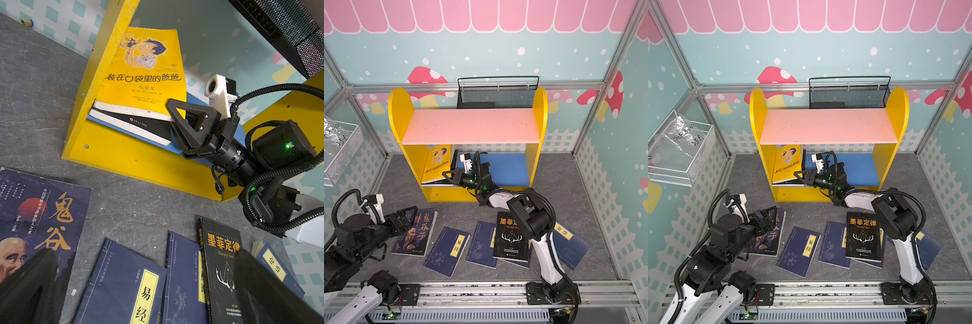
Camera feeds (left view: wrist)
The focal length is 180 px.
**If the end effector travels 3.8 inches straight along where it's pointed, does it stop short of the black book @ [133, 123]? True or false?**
True.

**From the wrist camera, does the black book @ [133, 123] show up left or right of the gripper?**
Should be left.

